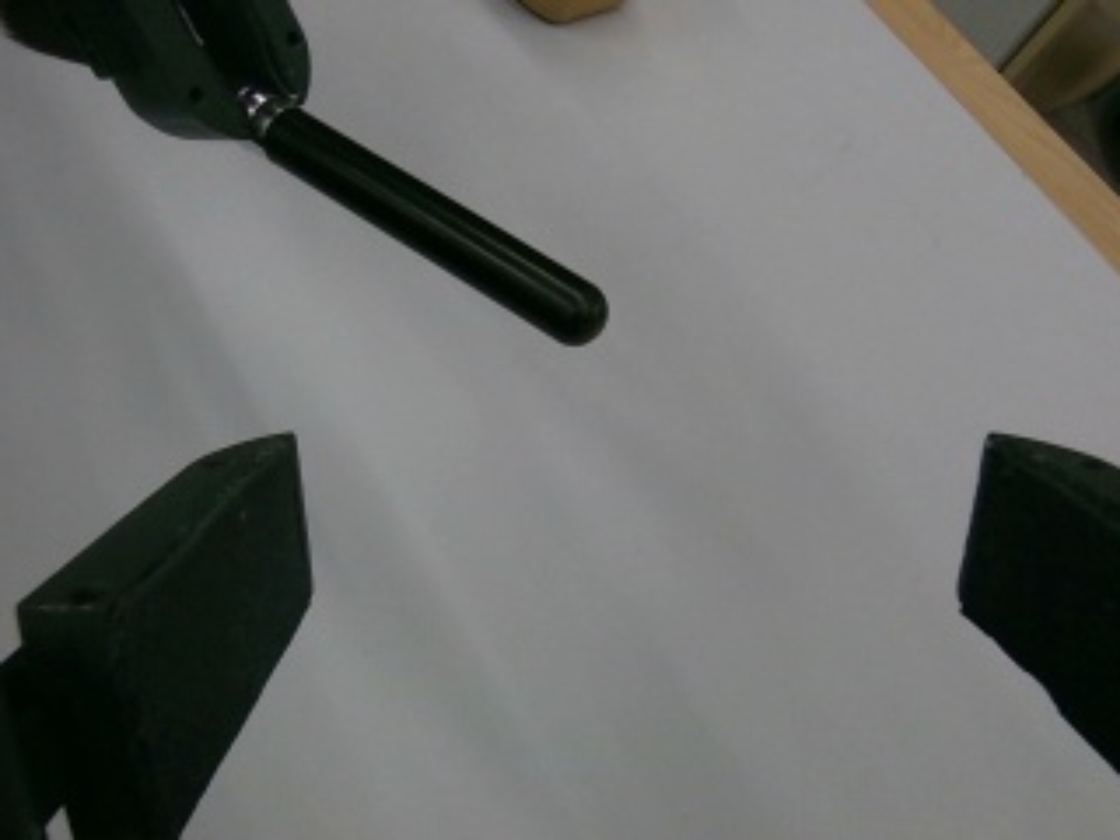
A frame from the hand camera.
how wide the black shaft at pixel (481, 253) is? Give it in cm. 1.1 centimeters
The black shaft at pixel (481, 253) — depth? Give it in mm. 134 millimeters
